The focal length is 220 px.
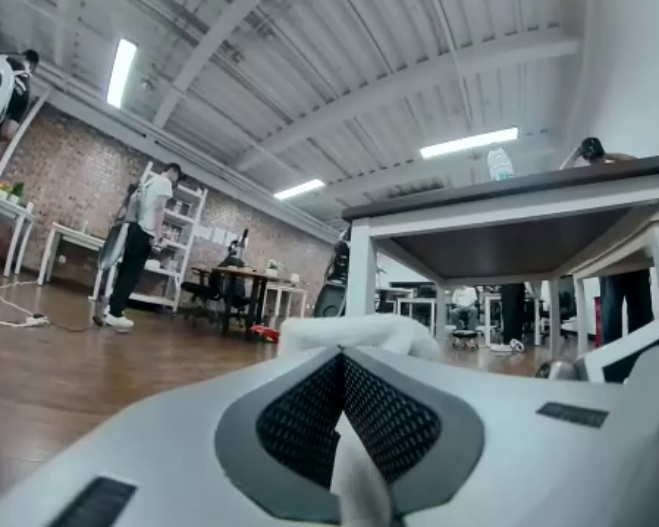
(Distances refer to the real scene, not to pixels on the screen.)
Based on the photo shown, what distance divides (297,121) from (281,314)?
4.128 metres

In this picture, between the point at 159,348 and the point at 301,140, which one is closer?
the point at 159,348

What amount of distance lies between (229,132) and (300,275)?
11.876 ft

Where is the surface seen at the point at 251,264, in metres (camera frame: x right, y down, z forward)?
(-1.615, 0.049, 4.511)

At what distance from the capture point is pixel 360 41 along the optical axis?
1571 mm

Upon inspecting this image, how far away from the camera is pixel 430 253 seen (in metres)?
0.758

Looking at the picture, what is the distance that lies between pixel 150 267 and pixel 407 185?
15.263 feet

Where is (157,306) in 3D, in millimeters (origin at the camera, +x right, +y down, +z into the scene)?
(-2491, 674, 2821)

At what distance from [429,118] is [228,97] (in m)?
2.811

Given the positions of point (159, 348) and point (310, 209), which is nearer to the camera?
point (159, 348)

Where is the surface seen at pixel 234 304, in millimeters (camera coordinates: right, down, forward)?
(-1466, 651, 3307)

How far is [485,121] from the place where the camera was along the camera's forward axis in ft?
7.415

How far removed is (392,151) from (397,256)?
125.73 inches

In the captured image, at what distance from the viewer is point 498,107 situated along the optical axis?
198.5 centimetres

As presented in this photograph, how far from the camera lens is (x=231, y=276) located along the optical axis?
2710 mm

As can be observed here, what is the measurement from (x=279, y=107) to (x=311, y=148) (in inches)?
38.52

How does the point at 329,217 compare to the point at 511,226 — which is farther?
the point at 329,217

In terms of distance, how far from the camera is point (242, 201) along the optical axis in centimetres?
436.5

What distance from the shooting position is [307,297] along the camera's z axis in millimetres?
5661

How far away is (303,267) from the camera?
224.45 inches

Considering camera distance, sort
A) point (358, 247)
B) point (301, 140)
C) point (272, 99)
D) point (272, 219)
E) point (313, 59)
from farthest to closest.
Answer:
point (272, 219) > point (301, 140) > point (272, 99) > point (313, 59) > point (358, 247)

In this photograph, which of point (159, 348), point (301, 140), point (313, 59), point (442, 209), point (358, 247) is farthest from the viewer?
point (301, 140)

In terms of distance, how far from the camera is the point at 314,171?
4102mm
